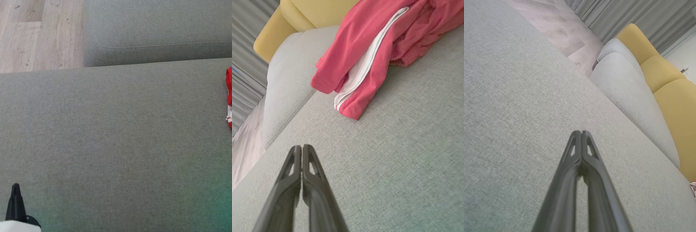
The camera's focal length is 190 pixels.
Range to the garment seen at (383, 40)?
I'd estimate 228 mm.
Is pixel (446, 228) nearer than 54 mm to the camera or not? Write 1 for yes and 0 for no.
0
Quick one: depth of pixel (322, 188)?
Somewhere near 71 mm.
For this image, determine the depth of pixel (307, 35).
It's 1178 mm away.
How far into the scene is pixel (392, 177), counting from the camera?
Somewhere near 173 mm.
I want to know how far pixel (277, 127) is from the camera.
612 mm, roughly.
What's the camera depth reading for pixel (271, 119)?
It's roughly 664 mm from the lens.
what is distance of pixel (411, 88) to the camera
Looks like 225 mm.
